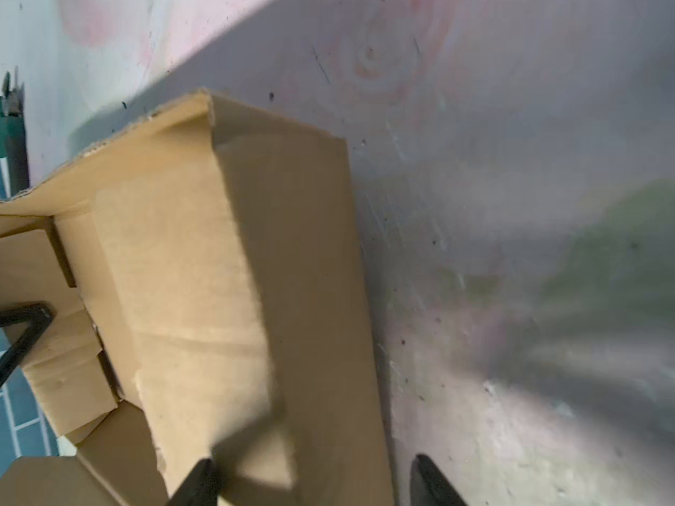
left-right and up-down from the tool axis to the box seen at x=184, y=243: 2.9cm to the left / 5.5cm up.
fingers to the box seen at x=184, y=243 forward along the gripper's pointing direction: 1.4cm.
